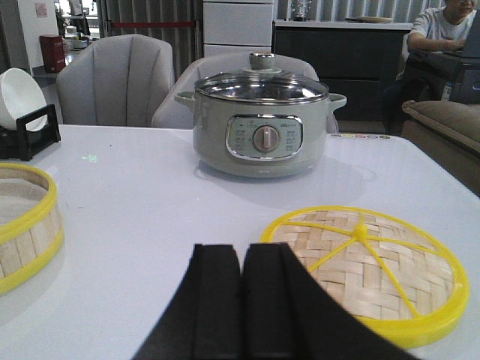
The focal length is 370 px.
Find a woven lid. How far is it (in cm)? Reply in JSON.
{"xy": [374, 266], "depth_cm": 36.9}
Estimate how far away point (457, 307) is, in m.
0.340
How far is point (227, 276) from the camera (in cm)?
10.0
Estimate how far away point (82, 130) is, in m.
0.858
